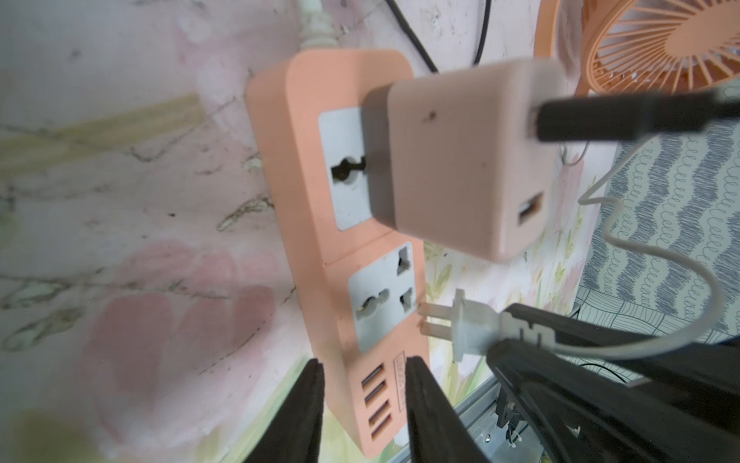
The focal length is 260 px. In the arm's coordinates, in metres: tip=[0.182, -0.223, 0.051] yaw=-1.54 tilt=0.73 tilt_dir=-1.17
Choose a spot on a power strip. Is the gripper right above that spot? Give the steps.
Power strip: pixel (355, 264)
Going straight down, the gripper lands at: (354, 362)
Error right in the image ≈ 0.000 m
Error up in the image ≈ 0.038 m
Image right, in the arm's axes = (cos(yaw), sin(yaw)) = (cos(-1.54), sin(-1.54)) = (0.031, -1.000)
Image up, in the arm's axes = (-sin(yaw), cos(yaw)) = (1.000, 0.031)
Move = error right * image right + error up * image up = 0.000 * (0.031, -1.000) + 0.038 * (1.000, 0.031) = (0.038, 0.001) m
Target = tip + move = (0.182, -0.223) + (0.038, 0.001) = (0.220, -0.222) m
Distance to move = sqrt(0.038^2 + 0.001^2) = 0.038 m
Lined up (within 0.02 m)? 0.038 >= 0.02, so no
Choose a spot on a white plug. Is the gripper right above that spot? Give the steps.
White plug: pixel (481, 326)
Going straight down, the gripper lands at: (354, 362)
Error right in the image ≈ 0.041 m
Error up in the image ≈ 0.012 m
Image right, in the arm's axes = (cos(yaw), sin(yaw)) = (cos(-1.54), sin(-1.54)) = (0.031, -1.000)
Image up, in the arm's axes = (-sin(yaw), cos(yaw)) = (1.000, 0.031)
Move = error right * image right + error up * image up = 0.041 * (0.031, -1.000) + 0.012 * (1.000, 0.031) = (0.013, -0.041) m
Target = tip + move = (0.182, -0.223) + (0.013, -0.041) = (0.195, -0.264) m
Distance to move = sqrt(0.013^2 + (-0.041)^2) = 0.043 m
Lined up (within 0.02 m)? 0.043 >= 0.02, so no
